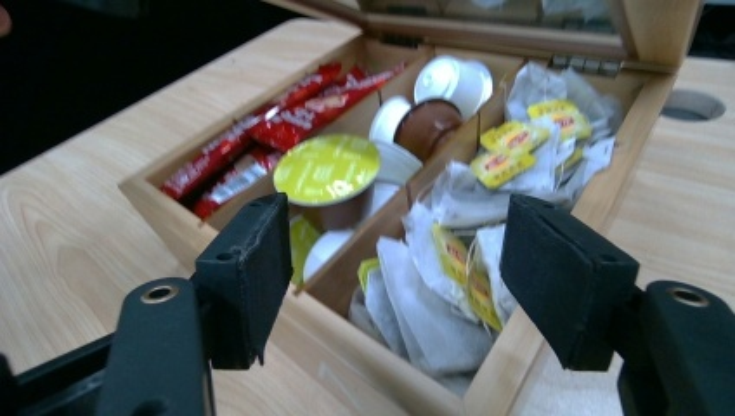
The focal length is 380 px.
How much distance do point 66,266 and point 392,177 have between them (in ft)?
0.860

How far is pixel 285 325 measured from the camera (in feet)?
0.499

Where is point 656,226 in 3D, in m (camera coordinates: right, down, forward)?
(0.173, 0.011, 0.224)

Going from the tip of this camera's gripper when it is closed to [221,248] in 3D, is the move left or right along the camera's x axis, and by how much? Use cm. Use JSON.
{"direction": "left", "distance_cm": 3.6}

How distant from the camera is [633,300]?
0.066 meters

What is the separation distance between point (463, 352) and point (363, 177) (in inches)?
3.44

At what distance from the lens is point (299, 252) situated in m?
0.191

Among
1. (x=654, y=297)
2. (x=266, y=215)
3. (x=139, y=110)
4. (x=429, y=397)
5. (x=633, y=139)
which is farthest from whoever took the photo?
(x=139, y=110)

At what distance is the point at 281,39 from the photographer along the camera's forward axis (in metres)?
0.549

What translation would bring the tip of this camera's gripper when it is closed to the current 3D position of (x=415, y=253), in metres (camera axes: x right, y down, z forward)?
(0.009, 0.011, 0.029)

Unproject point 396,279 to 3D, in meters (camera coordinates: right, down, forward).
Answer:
(0.011, 0.026, 0.138)

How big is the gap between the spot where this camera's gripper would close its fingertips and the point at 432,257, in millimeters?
37

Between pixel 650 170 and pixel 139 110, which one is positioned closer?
pixel 650 170

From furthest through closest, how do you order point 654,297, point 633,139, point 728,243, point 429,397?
point 728,243
point 633,139
point 429,397
point 654,297

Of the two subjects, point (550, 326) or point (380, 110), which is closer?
point (550, 326)

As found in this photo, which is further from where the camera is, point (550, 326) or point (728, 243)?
point (728, 243)

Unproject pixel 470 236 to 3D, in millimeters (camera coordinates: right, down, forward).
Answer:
(43, 12, 158)

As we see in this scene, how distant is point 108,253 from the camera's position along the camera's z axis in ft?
0.943

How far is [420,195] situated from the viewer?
182mm

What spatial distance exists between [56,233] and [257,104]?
218 millimetres

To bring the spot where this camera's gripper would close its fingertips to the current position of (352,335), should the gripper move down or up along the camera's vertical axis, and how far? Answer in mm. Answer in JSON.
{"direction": "down", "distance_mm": 37}

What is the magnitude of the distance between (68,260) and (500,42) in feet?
1.170

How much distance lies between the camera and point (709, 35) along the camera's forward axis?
1.604 m

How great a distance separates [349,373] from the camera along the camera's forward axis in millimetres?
129

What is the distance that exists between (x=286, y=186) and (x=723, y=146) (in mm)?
300

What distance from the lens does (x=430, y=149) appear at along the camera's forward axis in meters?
0.218

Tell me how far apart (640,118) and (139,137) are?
446 millimetres
